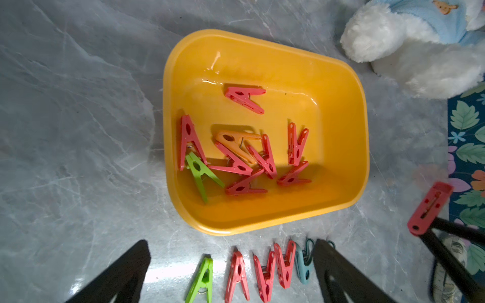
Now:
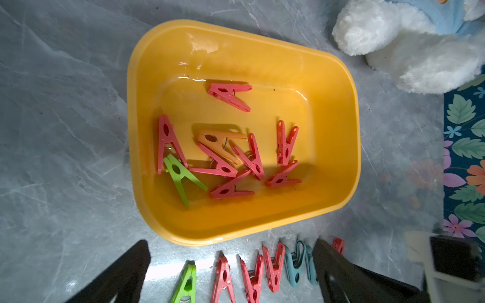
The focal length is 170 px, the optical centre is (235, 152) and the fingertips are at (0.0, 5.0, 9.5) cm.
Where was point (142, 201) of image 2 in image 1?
[174, 192]
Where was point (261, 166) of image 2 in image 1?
[274, 165]
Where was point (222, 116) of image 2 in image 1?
[238, 117]
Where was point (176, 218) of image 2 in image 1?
[199, 210]
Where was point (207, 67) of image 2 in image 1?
[226, 72]
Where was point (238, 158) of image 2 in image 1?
[252, 157]
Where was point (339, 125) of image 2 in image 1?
[348, 128]
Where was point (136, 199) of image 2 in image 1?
[169, 190]
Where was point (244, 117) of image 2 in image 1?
[258, 119]
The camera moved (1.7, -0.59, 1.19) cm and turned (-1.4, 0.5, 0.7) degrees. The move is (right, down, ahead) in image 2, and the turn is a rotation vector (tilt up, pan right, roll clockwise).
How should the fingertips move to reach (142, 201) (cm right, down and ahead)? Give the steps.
Same point in image 1: (174, 192)
Lens distortion: small
Corrected for the turn = (174, 192) rotated by (1.4, -0.5, -0.7) degrees = (173, 189)
Disparity in x = 173 - 142 = 31 px
Pixels from centre = 173 - 235 = -62 px
Depth = (focal length * move right - pixels from centre * move ahead) / disparity = (170 * 1.7 - (-62) * 1.19) / 31 = (289 - (-73.78)) / 31 = 362.78 / 31 = 11.7 cm
Right of the camera ≈ -6.4 cm
Down from the camera ≈ 3.2 cm
From the fingertips = (right, down, depth) - fingertips = (-6.4, 3.2, 11.7) - (0.0, 5.0, 9.5) = (-6.4, -1.8, 2.2) cm
Would the fingertips close on that exact spot? no
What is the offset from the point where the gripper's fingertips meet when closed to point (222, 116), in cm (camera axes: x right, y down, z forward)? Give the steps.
Same point in image 1: (238, 117)
Lens distortion: small
Corrected for the turn = (238, 117) rotated by (1.4, -0.5, -0.7) degrees = (236, 113)
Disparity in x = 236 - 222 = 14 px
Pixels from centre = 236 - 235 = 1 px
Depth = (focal length * move right - pixels from centre * move ahead) / disparity = (170 * 1.7 - 1 * 1.19) / 14 = (289 - 1.19) / 14 = 287.81 / 14 = 20.6 cm
Right of the camera ≈ -1.5 cm
Down from the camera ≈ -4.1 cm
From the fingertips = (right, down, depth) - fingertips = (-1.5, -4.1, 20.6) - (0.0, 5.0, 9.5) = (-1.5, -9.1, 11.1) cm
Would the fingertips close on that exact spot? no
